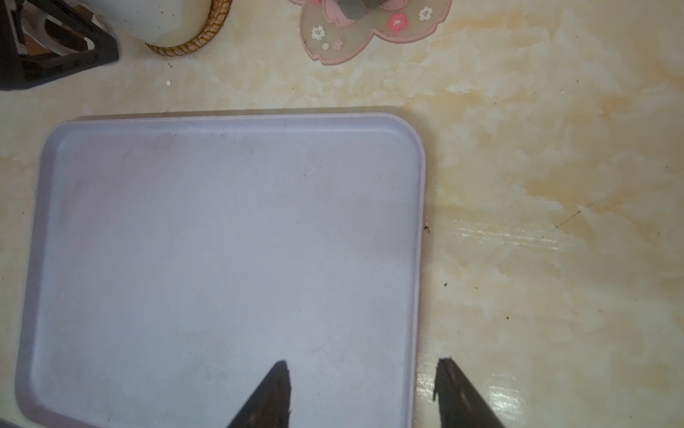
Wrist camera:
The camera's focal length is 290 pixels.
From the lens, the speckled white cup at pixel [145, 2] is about 222 millimeters away.
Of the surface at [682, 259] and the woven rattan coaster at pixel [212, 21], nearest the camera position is the surface at [682, 259].
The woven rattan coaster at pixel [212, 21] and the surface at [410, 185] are 224 millimeters apart.
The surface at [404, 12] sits 213 millimeters from the camera.
